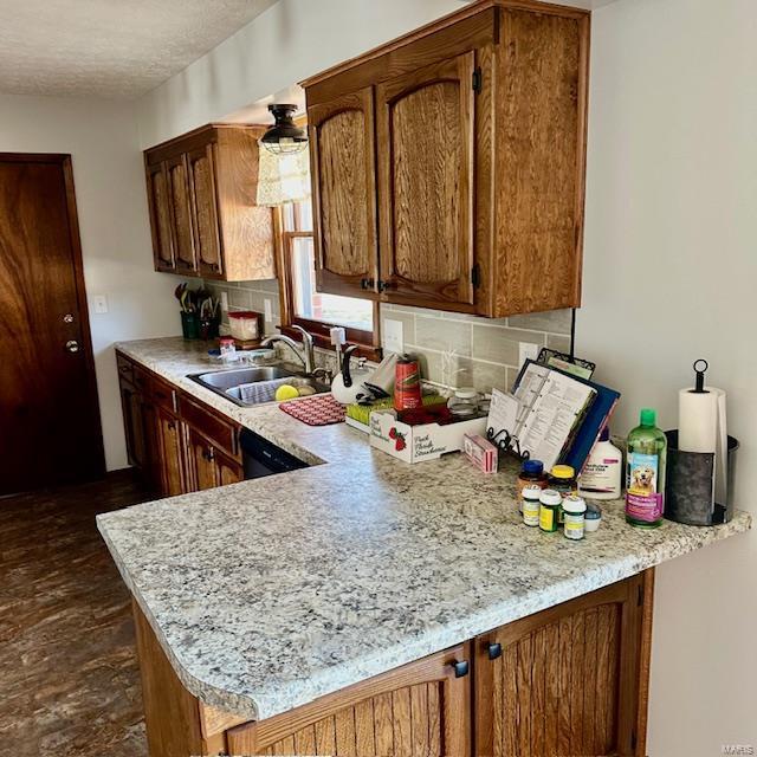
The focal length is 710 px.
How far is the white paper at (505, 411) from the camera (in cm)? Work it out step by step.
Endpoints: (501, 391), (494, 434)
Real span: about 12.1 cm
Span in pixels = sqrt((501 - 494)^2 + (434 - 391)^2) = 44 px
Distance = focal length * real span / span in pixels = 710 * 12.1 / 44 = 195.2 cm
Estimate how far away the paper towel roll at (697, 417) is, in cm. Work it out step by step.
Endpoints: (705, 388), (704, 453)
Real span: about 13.8 cm
Span in pixels = sqrt((705 - 704)^2 + (453 - 388)^2) = 65 px
Distance = focal length * real span / span in pixels = 710 * 13.8 / 65 = 150.7 cm
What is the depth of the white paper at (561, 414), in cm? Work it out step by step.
Endpoints: (574, 378), (530, 459)
Real span: about 23.3 cm
Span in pixels = sqrt((574 - 530)^2 + (459 - 378)^2) = 92 px
Distance = focal length * real span / span in pixels = 710 * 23.3 / 92 = 179.8 cm
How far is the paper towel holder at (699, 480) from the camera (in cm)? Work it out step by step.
Endpoints: (676, 429), (676, 522)
Real span: about 19.9 cm
Span in pixels = 522 - 429 = 93 px
Distance = focal length * real span / span in pixels = 710 * 19.9 / 93 = 151.9 cm
